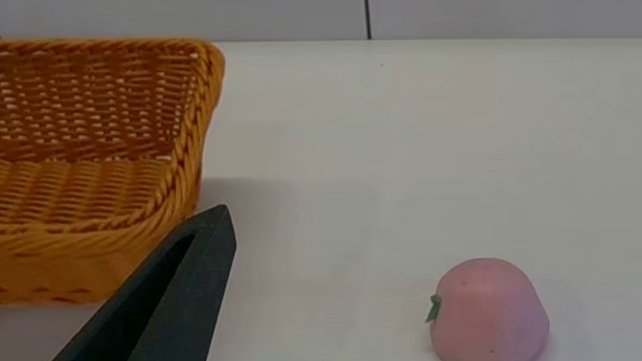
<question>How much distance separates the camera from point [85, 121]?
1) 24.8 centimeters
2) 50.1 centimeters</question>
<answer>2)</answer>
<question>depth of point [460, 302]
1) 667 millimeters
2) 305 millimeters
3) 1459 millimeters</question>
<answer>2)</answer>
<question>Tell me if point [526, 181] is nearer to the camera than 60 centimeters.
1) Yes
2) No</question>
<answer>1)</answer>
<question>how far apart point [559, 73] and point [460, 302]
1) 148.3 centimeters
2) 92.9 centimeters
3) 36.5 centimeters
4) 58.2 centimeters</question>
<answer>3)</answer>
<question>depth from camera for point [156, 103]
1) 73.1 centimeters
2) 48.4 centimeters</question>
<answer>2)</answer>
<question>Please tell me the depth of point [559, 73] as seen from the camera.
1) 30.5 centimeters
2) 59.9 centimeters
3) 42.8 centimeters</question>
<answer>2)</answer>
